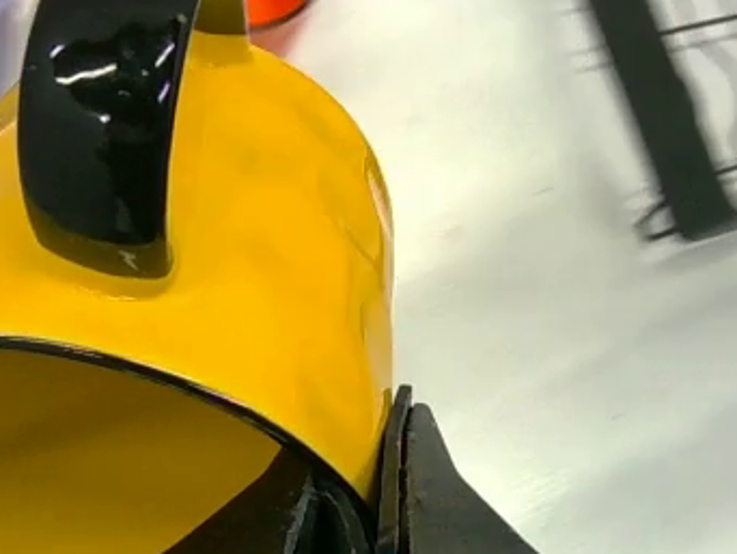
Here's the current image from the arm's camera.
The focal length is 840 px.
[request] For this photo, is the surface at (501, 197) or the surface at (18, 546) closer to the camera?
[reply] surface at (18, 546)
[request] Any idea how far the surface at (447, 212) is from the surface at (501, 197) (metres)? Leave out the unit.
[reply] 0.034
[request] In this image, is the surface at (457, 462) over 0.7 m away from the camera?
[reply] No.
